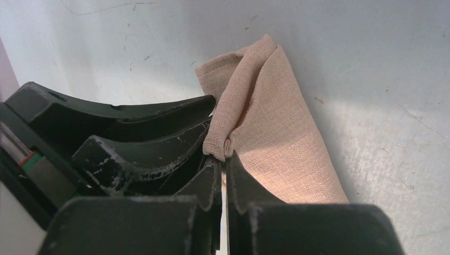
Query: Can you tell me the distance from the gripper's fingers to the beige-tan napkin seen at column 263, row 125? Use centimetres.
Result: 3.5 cm
